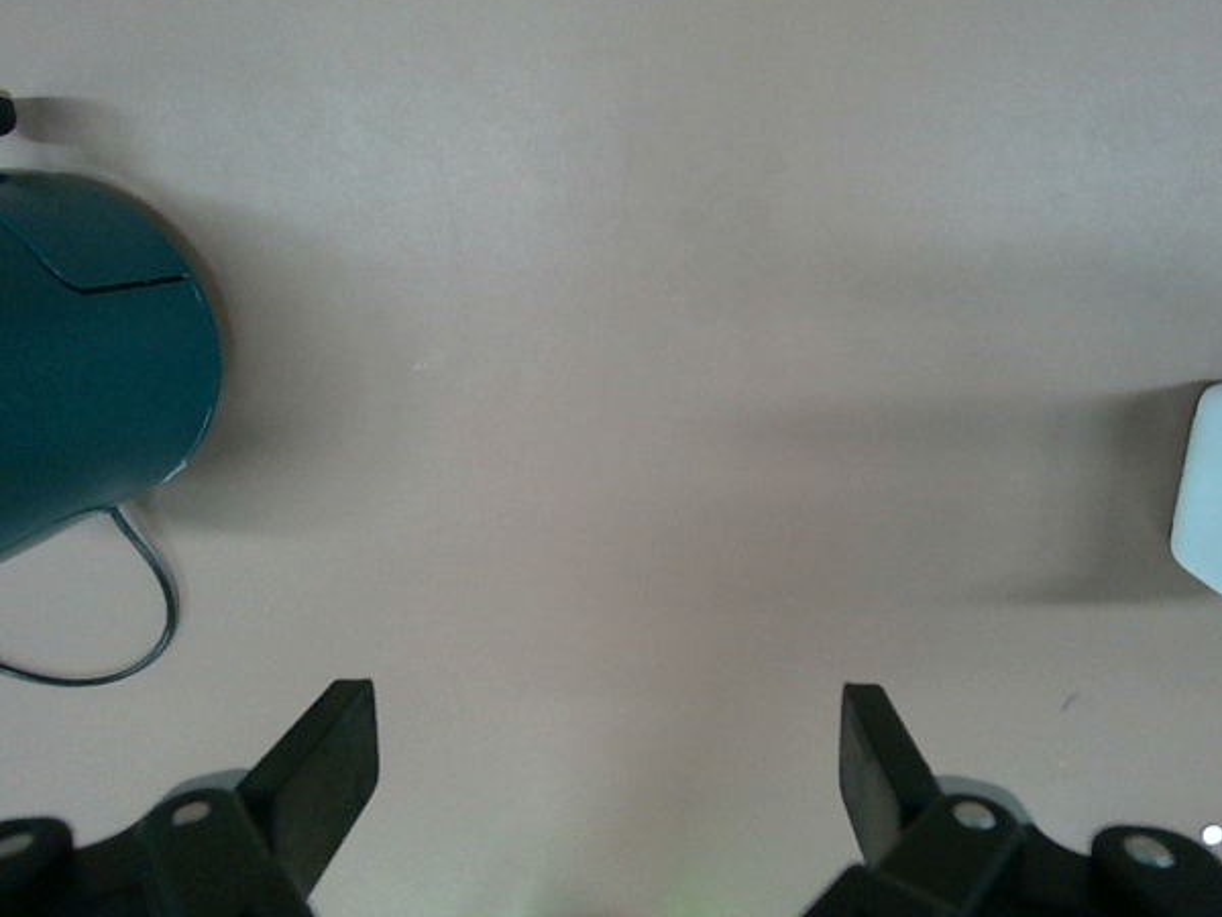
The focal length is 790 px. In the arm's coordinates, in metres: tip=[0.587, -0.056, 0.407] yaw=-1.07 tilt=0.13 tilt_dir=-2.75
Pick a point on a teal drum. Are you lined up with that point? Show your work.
Teal drum: at (110, 357)
Where the gripper would land: (652, 396)
Error right in the picture ≈ -0.304 m
Error up in the picture ≈ 0.048 m
Picture right, in the arm's axes = (cos(yaw), sin(yaw)) = (cos(-1.07), sin(-1.07)) = (0.480, -0.877)
Picture up, in the arm's axes = (-sin(yaw), cos(yaw)) = (0.877, 0.480)
Move = error right × picture right + error up × picture up = -0.304 × (0.480, -0.877) + 0.048 × (0.877, 0.480) = (-0.104, 0.290) m
Target = tip + move = (0.587, -0.056) + (-0.104, 0.290) = (0.483, 0.234) m
Length of the move = √((-0.104)² + 0.290²) = 0.308 m
Lined up (within 0.02 m)? 0.308 ≥ 0.02, so no
